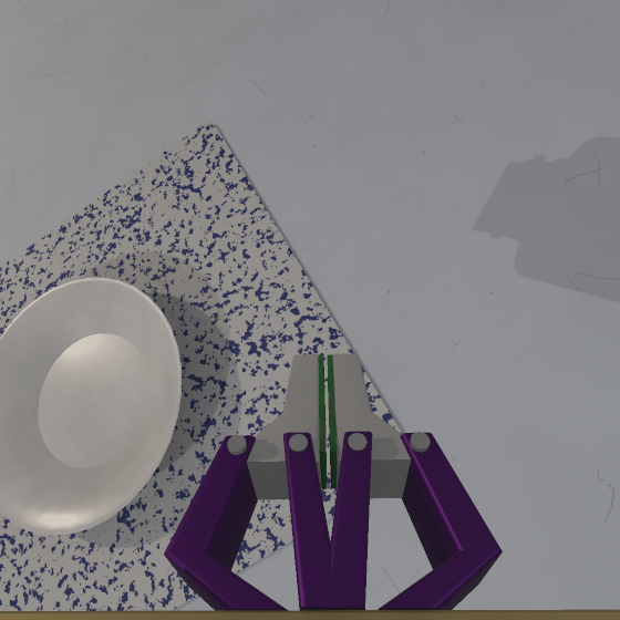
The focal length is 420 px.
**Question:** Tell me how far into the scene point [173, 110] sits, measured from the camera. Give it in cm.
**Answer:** 31

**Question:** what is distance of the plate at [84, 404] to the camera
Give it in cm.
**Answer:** 26

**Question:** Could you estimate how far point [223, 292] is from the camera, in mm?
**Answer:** 255

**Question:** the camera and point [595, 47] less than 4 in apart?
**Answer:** No.

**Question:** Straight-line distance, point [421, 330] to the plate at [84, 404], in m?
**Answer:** 0.20

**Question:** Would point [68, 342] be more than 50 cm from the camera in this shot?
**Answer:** No.

